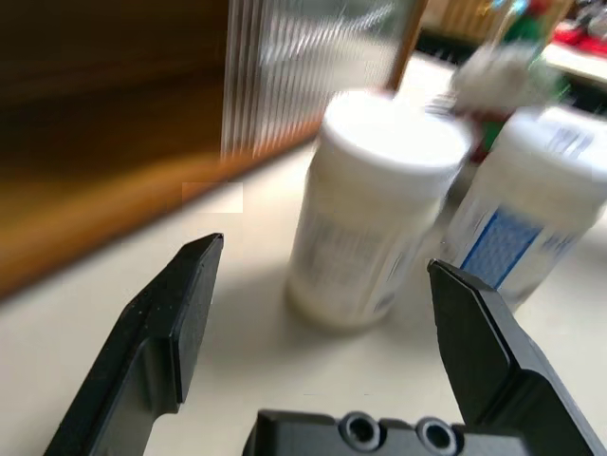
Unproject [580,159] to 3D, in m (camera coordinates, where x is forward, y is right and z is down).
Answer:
(0.152, 0.115, -0.029)

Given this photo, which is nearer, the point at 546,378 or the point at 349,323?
the point at 546,378

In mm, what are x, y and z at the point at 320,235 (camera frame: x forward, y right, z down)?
(154, 7, 2)

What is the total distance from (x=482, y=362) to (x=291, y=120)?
233mm

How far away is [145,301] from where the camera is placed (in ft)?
0.252

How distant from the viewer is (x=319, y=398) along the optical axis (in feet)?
0.526

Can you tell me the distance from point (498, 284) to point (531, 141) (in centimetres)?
7.2

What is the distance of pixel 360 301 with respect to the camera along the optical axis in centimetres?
16.8

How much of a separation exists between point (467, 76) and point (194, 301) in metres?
0.271

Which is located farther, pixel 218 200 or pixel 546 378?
pixel 218 200

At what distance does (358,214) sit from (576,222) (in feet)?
0.327

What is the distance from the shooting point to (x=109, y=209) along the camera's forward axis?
203 millimetres

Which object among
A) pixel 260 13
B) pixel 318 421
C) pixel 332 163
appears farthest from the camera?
pixel 260 13

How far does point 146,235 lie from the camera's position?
8.52 inches

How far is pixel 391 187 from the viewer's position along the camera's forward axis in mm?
134

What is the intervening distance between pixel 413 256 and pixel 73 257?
171mm

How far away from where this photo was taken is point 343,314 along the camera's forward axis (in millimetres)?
176

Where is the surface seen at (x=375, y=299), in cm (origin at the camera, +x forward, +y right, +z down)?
(16.9, 3.2, 3.2)

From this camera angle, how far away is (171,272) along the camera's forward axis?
86mm

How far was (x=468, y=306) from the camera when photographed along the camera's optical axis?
9.0 centimetres

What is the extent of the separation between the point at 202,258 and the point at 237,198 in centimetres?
16.8

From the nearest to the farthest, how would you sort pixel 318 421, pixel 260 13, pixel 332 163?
pixel 318 421
pixel 332 163
pixel 260 13
